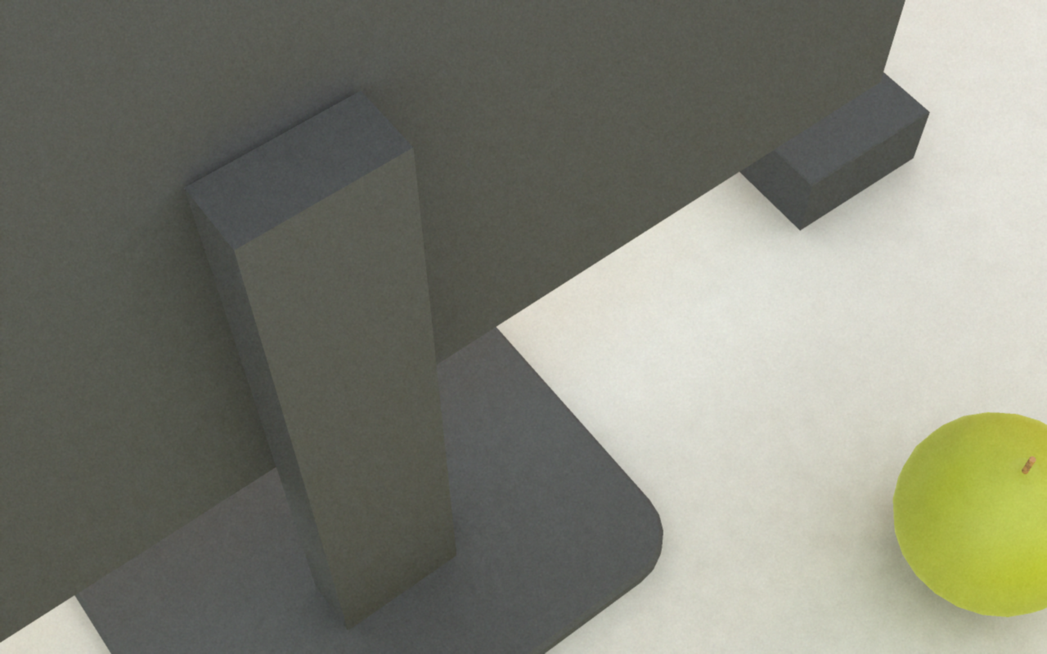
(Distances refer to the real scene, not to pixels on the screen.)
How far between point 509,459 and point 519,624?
0.076 m

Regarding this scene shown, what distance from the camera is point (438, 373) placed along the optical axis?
654mm

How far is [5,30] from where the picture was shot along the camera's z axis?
0.993ft

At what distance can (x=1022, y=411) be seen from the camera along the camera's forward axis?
65.4 centimetres

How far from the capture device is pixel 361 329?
42.7cm

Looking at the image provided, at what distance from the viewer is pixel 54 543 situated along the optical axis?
45.4cm

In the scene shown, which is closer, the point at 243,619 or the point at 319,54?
the point at 319,54

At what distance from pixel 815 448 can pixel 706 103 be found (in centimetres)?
19.4

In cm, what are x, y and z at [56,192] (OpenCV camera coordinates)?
(-11.3, -3.2, 34.6)

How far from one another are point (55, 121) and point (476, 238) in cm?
18.2

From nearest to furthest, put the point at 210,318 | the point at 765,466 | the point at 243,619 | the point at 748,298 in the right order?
1. the point at 210,318
2. the point at 243,619
3. the point at 765,466
4. the point at 748,298

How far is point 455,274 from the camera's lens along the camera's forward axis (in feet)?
1.621

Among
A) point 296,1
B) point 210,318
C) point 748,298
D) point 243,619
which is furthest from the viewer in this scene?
point 748,298

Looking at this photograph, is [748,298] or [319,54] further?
[748,298]

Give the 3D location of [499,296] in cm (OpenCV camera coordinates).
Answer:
(-0.9, -1.1, 52.6)

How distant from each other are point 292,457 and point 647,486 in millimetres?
217

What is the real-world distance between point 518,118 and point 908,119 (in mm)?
314

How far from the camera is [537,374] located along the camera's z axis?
0.655 m

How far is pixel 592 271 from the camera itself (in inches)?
27.42

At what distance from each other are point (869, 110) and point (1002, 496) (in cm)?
23.0

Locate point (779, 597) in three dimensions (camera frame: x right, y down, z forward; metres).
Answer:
(0.108, 0.115, 0.607)

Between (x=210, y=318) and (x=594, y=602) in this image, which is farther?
(x=594, y=602)

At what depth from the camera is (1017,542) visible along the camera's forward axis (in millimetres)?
545
